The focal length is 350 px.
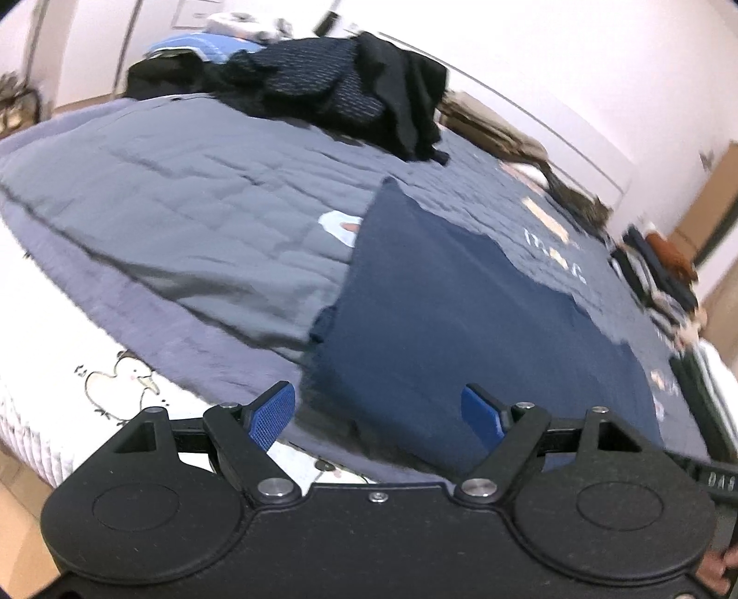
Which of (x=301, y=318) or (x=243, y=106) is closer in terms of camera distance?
(x=301, y=318)

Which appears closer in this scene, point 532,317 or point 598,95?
point 532,317

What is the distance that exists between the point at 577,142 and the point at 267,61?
1861 millimetres

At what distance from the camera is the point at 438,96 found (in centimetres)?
68.6

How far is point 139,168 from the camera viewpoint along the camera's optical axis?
0.270 meters

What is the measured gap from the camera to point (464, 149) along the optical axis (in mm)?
1190

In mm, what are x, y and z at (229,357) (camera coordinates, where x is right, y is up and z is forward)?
(-94, -38, 217)

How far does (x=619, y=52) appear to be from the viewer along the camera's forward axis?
1.249 metres

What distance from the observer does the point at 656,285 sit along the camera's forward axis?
840 millimetres

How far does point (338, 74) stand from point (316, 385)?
566 mm

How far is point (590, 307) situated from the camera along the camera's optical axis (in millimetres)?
599

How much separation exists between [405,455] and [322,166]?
1.250 ft

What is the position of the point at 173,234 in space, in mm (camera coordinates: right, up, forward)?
(-155, 51, 241)

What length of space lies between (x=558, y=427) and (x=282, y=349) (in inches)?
7.43

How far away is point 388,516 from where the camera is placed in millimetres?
53

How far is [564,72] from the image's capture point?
1433 mm

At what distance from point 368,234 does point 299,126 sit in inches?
14.45

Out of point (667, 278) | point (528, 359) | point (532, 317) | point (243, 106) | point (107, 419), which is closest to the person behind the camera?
point (107, 419)

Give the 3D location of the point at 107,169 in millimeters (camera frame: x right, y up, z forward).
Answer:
(-256, 127, 250)

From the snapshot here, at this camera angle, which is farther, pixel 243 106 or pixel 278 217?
pixel 243 106

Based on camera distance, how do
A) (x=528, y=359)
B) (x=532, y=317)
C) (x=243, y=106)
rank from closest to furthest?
(x=528, y=359)
(x=532, y=317)
(x=243, y=106)

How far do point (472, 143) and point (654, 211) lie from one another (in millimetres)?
1466

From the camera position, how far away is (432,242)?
361 mm
